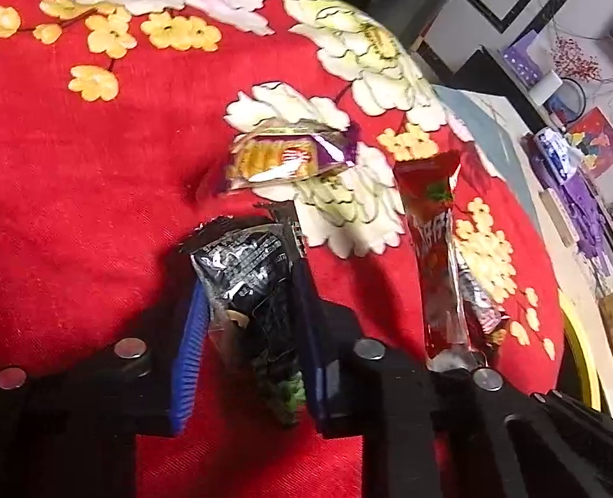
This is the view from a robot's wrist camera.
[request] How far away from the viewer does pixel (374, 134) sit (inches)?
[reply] 9.7 in
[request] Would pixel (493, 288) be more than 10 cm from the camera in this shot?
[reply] yes
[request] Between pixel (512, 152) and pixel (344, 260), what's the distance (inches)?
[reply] 38.4 in
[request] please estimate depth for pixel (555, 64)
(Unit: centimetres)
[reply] 161.5 cm
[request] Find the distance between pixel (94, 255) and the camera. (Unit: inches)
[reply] 4.1 in
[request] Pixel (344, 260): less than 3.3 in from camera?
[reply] no
